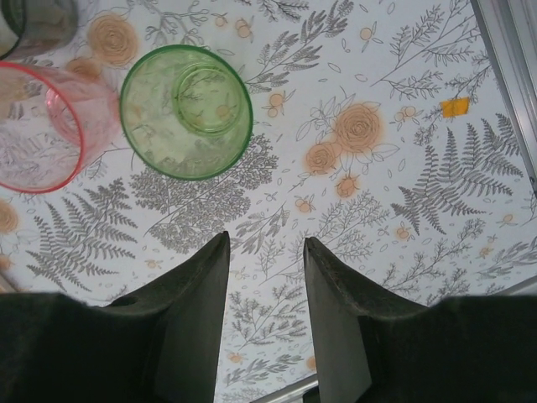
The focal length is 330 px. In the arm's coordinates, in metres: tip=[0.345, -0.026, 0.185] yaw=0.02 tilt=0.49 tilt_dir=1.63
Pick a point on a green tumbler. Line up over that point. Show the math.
Green tumbler: at (186, 112)
Where the gripper would land: (272, 153)
Error right in the picture ≈ -0.075 m
Error up in the picture ≈ 0.037 m
Picture right, in the arm's axes = (cos(yaw), sin(yaw)) = (cos(0.02), sin(0.02)) = (1.000, 0.020)
Picture up, in the arm's axes = (-sin(yaw), cos(yaw)) = (-0.020, 1.000)
Move = error right × picture right + error up × picture up = -0.075 × (1.000, 0.020) + 0.037 × (-0.020, 1.000) = (-0.076, 0.035) m
New position = tip + move = (0.345, -0.026) + (-0.076, 0.035) = (0.269, 0.009) m
Length of the move = √((-0.076)² + 0.035²) = 0.084 m
Lined up already (within 0.02 m)? 0.084 ≥ 0.02, so no
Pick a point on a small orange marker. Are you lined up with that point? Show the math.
Small orange marker: at (456, 106)
Where the gripper would land: (272, 153)
Error right in the picture ≈ 0.164 m
Error up in the picture ≈ 0.044 m
Picture right, in the arm's axes = (cos(yaw), sin(yaw)) = (cos(0.02), sin(0.02)) = (1.000, 0.020)
Picture up, in the arm's axes = (-sin(yaw), cos(yaw)) = (-0.020, 1.000)
Move = error right × picture right + error up × picture up = 0.164 × (1.000, 0.020) + 0.044 × (-0.020, 1.000) = (0.163, 0.047) m
New position = tip + move = (0.345, -0.026) + (0.163, 0.047) = (0.508, 0.021) m
Length of the move = √(0.163² + 0.047²) = 0.170 m
Lined up (within 0.02 m)? 0.170 ≥ 0.02, so no
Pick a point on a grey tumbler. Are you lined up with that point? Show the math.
Grey tumbler: at (38, 21)
Where the gripper would land: (272, 153)
Error right in the picture ≈ -0.146 m
Error up in the picture ≈ 0.100 m
Picture right, in the arm's axes = (cos(yaw), sin(yaw)) = (cos(0.02), sin(0.02)) = (1.000, 0.020)
Picture up, in the arm's axes = (-sin(yaw), cos(yaw)) = (-0.020, 1.000)
Move = error right × picture right + error up × picture up = -0.146 × (1.000, 0.020) + 0.100 × (-0.020, 1.000) = (-0.148, 0.097) m
New position = tip + move = (0.345, -0.026) + (-0.148, 0.097) = (0.197, 0.071) m
Length of the move = √((-0.148)² + 0.097²) = 0.177 m
Lined up (within 0.02 m)? 0.177 ≥ 0.02, so no
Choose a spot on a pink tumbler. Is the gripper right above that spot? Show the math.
Pink tumbler: at (43, 127)
Where the gripper would land: (272, 153)
Error right in the picture ≈ -0.207 m
Error up in the picture ≈ 0.024 m
Picture right, in the arm's axes = (cos(yaw), sin(yaw)) = (cos(0.02), sin(0.02)) = (1.000, 0.020)
Picture up, in the arm's axes = (-sin(yaw), cos(yaw)) = (-0.020, 1.000)
Move = error right × picture right + error up × picture up = -0.207 × (1.000, 0.020) + 0.024 × (-0.020, 1.000) = (-0.207, 0.020) m
New position = tip + move = (0.345, -0.026) + (-0.207, 0.020) = (0.138, -0.006) m
Length of the move = √((-0.207)² + 0.020²) = 0.208 m
Lined up (within 0.02 m)? 0.208 ≥ 0.02, so no
